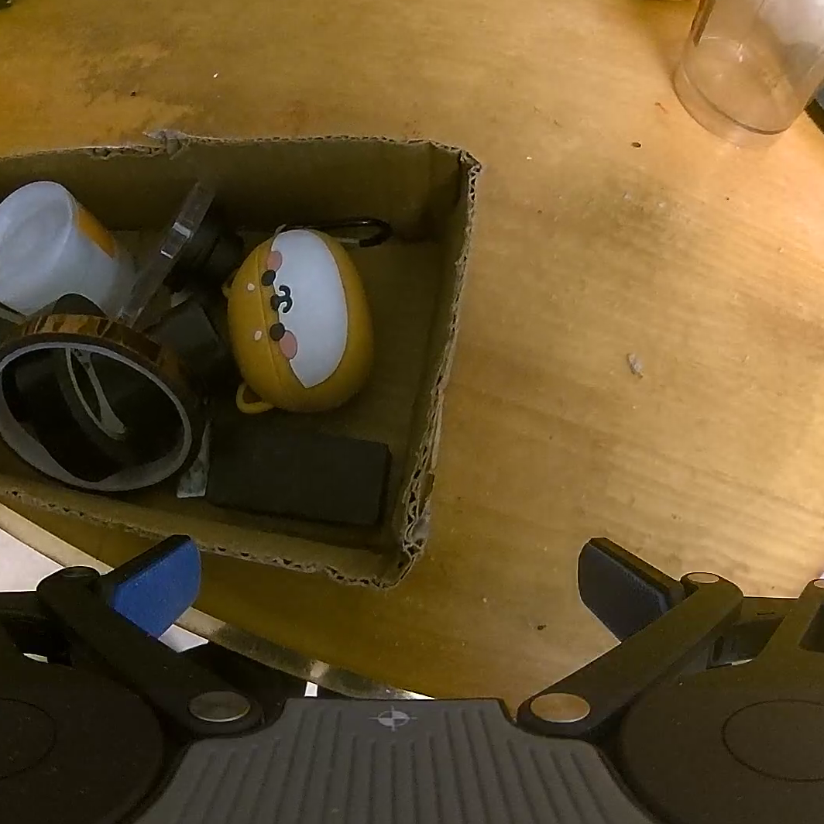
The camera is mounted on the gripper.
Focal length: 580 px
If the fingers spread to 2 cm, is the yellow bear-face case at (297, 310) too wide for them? yes
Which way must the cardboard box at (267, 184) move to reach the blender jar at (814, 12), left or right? right
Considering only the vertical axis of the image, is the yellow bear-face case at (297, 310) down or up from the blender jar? down
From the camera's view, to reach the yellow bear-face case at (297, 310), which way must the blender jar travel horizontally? left
